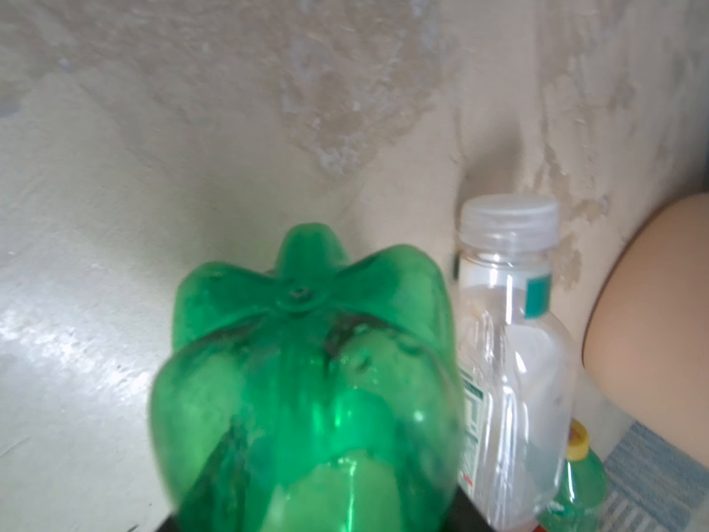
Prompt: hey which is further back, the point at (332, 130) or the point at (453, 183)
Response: point at (453, 183)

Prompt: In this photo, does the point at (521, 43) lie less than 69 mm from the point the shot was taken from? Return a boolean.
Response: False

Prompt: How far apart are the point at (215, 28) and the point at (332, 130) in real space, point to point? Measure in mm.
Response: 47

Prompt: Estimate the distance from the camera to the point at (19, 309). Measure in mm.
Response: 81

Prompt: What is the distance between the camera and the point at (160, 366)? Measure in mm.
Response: 109

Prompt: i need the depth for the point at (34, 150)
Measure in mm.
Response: 71

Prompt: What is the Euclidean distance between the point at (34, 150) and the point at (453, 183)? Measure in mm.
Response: 159

